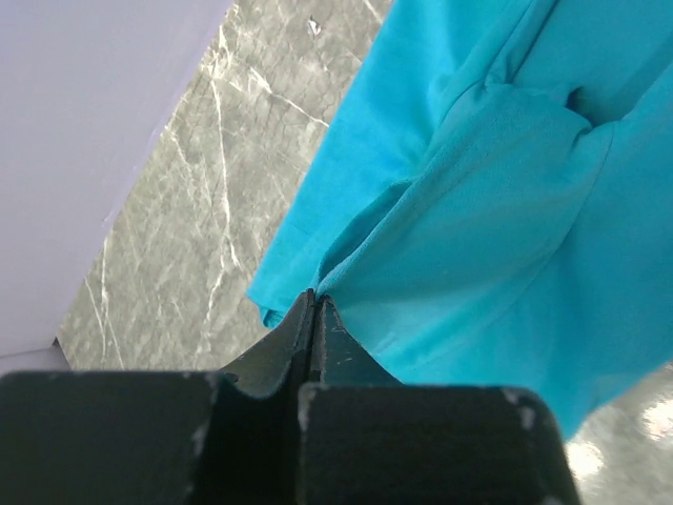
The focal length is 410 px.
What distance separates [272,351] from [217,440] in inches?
2.12

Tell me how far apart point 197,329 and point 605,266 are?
0.326 metres

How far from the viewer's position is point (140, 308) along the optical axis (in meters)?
0.431

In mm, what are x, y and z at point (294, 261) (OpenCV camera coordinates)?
(-29, 5, 298)

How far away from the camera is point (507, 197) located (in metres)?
0.197

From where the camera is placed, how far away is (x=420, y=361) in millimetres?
236

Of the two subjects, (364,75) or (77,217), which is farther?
(77,217)

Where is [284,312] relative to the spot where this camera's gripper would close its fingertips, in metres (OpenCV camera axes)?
(-0.031, 0.025, 0.155)

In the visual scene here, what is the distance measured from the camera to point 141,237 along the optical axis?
424mm

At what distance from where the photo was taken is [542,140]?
0.638 ft

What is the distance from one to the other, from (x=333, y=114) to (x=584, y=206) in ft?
0.563

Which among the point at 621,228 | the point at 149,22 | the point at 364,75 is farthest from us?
the point at 149,22

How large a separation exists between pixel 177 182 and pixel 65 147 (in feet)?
0.317

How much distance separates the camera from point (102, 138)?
1.229ft

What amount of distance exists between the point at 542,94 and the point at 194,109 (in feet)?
0.956

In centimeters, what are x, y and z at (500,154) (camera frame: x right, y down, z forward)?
(7.8, -4.8, 19.5)

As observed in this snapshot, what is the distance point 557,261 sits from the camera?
0.209 m

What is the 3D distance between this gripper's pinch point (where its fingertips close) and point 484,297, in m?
0.108

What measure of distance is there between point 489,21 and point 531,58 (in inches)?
1.26

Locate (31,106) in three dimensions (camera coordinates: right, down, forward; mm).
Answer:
(-236, -115, 316)

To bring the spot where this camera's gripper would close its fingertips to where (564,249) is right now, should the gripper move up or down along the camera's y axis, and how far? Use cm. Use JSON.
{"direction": "up", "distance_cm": 2.0}

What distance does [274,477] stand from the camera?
63mm

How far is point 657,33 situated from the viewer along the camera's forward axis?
0.192 metres

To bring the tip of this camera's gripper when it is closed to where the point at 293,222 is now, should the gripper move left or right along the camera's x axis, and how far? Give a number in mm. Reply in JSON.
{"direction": "left", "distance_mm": 24}

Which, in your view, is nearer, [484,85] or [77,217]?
[484,85]

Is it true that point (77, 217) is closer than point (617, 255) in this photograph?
No

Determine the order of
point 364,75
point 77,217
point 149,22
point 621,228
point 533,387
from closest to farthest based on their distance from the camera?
1. point 621,228
2. point 533,387
3. point 364,75
4. point 149,22
5. point 77,217
